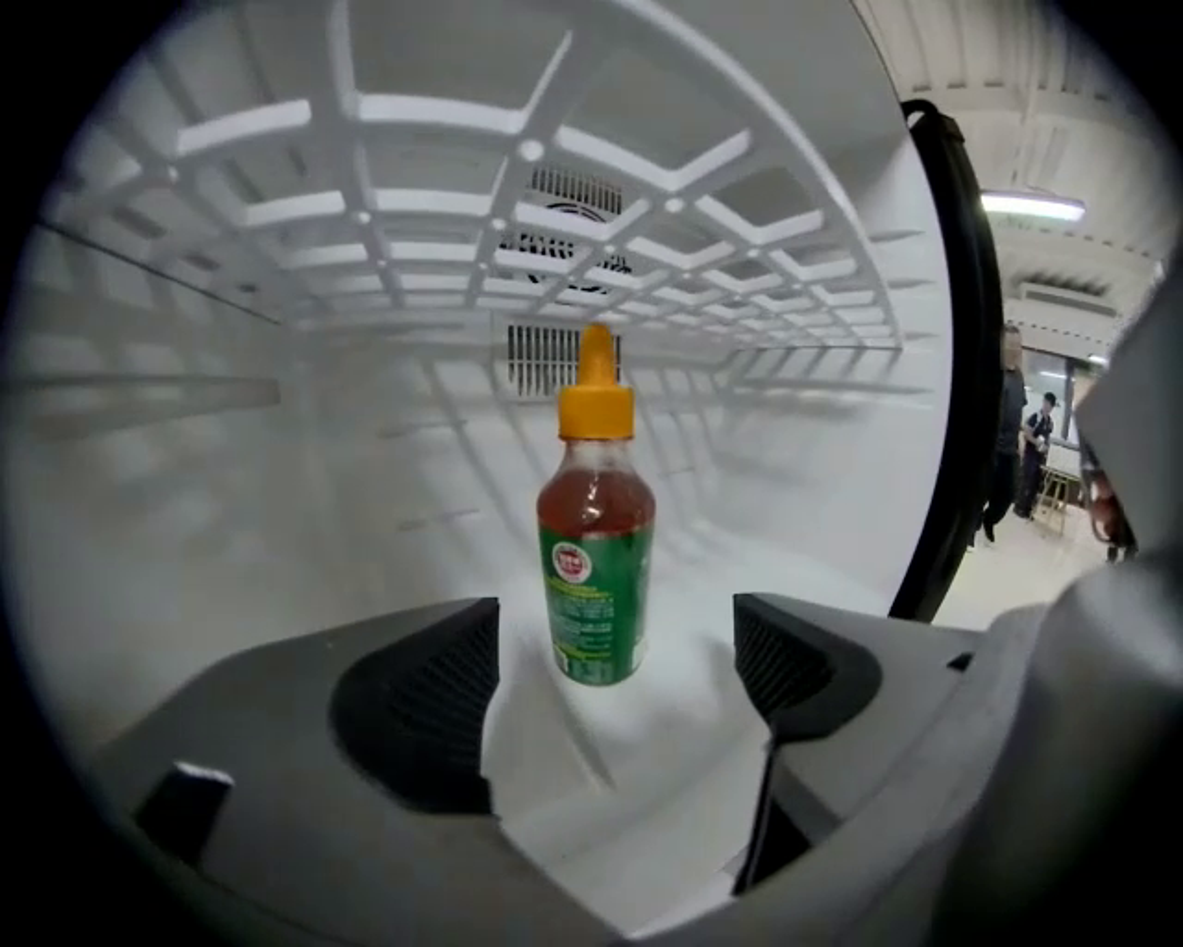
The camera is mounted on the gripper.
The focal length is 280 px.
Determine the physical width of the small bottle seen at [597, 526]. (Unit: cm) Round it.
About 5 centimetres.
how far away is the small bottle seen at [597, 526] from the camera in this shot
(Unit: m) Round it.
About 0.10 metres.
